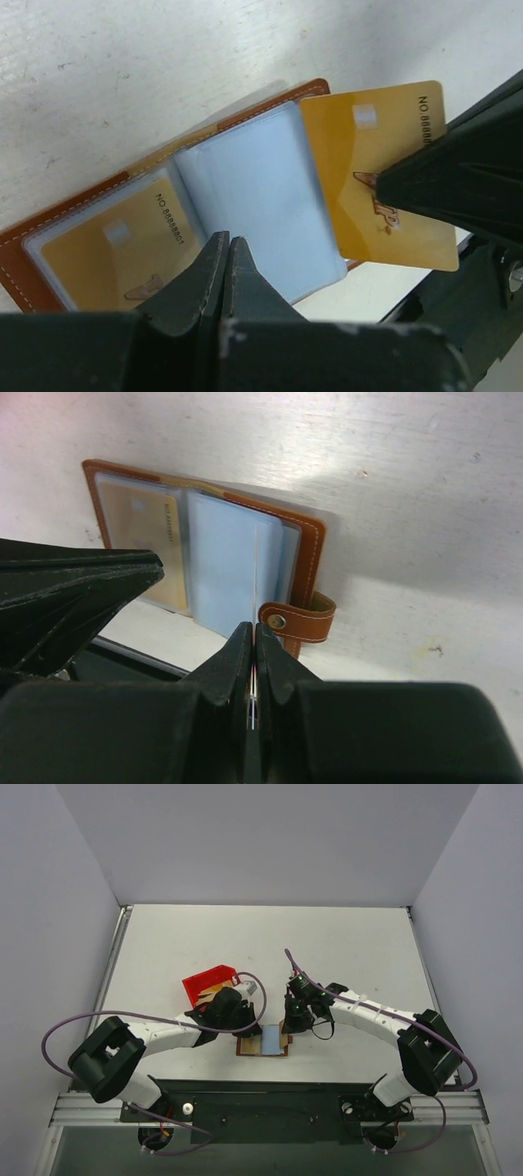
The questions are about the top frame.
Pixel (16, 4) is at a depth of 12.6 centimeters.
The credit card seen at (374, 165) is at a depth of 15.9 centimeters.
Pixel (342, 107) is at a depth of 15.4 centimeters.
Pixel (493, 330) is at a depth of 36.6 centimeters.
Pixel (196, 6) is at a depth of 16.0 centimeters.
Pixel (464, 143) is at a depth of 12.9 centimeters.
